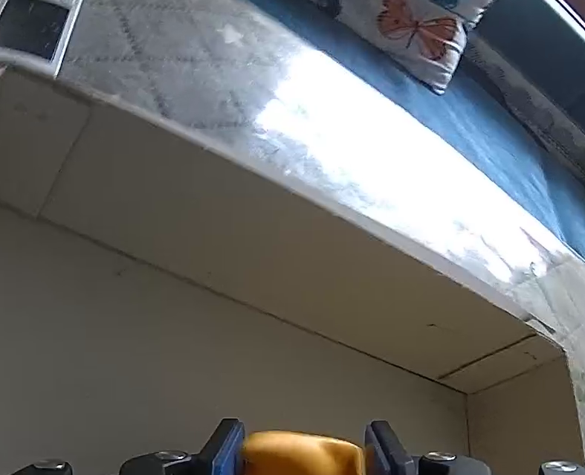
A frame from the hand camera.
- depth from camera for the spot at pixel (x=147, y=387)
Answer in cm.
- It's roughly 19.2 centimeters from the lens.
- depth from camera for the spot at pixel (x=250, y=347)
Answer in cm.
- It's roughly 22.7 centimeters from the lens.
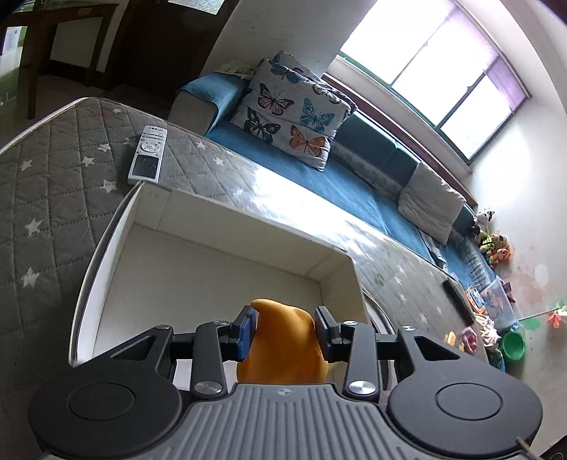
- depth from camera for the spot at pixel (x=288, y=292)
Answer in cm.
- It's roughly 34.4 centimeters from the lens.
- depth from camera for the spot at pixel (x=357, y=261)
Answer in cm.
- It's roughly 48.9 centimeters from the lens.
